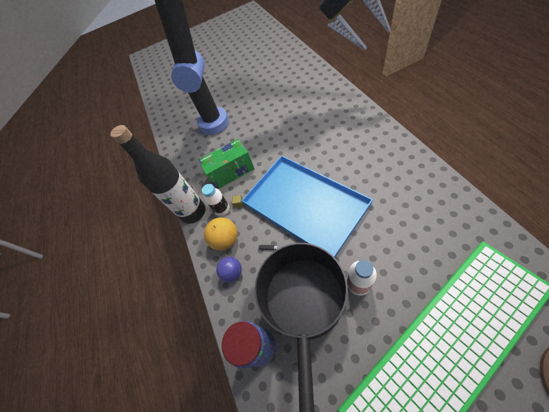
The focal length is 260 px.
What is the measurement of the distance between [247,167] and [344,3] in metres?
0.452

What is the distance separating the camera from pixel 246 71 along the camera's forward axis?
1021 mm

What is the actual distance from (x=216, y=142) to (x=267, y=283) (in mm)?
499

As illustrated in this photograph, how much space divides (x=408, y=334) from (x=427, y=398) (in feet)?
0.311

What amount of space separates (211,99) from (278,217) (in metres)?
0.434

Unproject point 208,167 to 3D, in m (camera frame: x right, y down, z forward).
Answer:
(-0.176, -0.101, 0.695)

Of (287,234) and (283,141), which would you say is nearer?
(287,234)

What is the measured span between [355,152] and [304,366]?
0.542m

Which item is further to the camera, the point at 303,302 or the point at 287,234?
the point at 287,234

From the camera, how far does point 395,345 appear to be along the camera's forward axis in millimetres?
475

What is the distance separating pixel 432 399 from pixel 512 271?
28.3cm

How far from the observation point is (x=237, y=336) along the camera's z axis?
42.2 centimetres

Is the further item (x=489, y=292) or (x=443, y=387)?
(x=489, y=292)

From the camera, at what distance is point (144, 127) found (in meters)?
2.314

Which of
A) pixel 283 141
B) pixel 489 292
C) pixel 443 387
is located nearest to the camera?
pixel 443 387

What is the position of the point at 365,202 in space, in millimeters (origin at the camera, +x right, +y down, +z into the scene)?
(223, -9, 641)

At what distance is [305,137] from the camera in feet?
2.586

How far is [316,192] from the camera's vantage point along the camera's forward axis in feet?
2.232

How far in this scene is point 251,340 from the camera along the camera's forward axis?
41.4cm

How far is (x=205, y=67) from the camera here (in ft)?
3.568

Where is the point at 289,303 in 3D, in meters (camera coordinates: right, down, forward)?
(0.031, 0.206, 0.554)

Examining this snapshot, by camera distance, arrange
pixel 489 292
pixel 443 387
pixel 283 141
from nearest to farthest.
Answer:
pixel 443 387 < pixel 489 292 < pixel 283 141

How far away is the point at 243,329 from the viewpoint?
0.425 m
